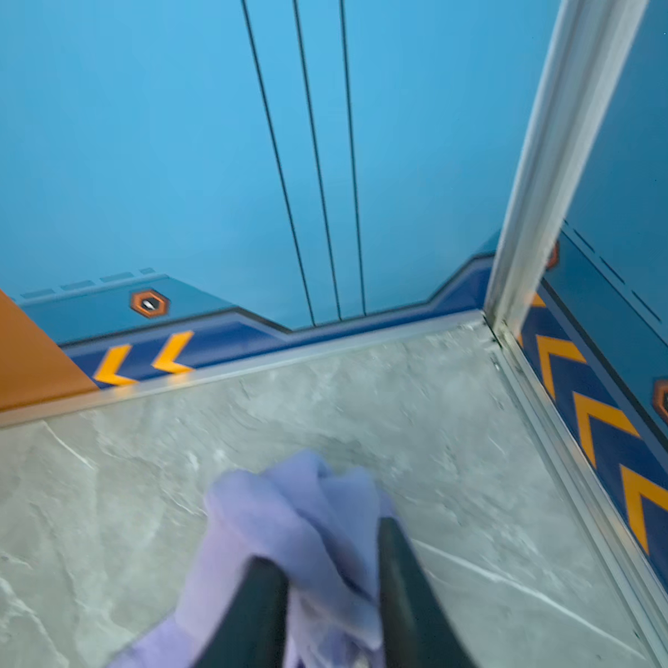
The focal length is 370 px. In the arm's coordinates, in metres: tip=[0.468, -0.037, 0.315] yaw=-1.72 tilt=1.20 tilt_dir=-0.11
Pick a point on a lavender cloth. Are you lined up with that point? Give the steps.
Lavender cloth: at (276, 511)
Spot straight below the gripper: (369, 638)
Offset right in the picture ≈ -0.019 m
Offset up in the picture ≈ 0.012 m
Picture right, in the arm's axes = (cos(yaw), sin(yaw)) = (cos(-1.72), sin(-1.72)) = (-0.149, -0.989)
Picture up, in the arm's axes = (-sin(yaw), cos(yaw)) = (0.989, -0.149)
Move = offset right × picture right + offset up × picture up = -0.019 × (-0.149, -0.989) + 0.012 × (0.989, -0.149) = (0.015, 0.017) m
New position = tip + move = (0.468, -0.037) + (0.015, 0.017) = (0.483, -0.020) m
Length of the move = √(0.015² + 0.017²) = 0.023 m
Lined up (within 0.02 m)? 0.023 ≥ 0.02, so no
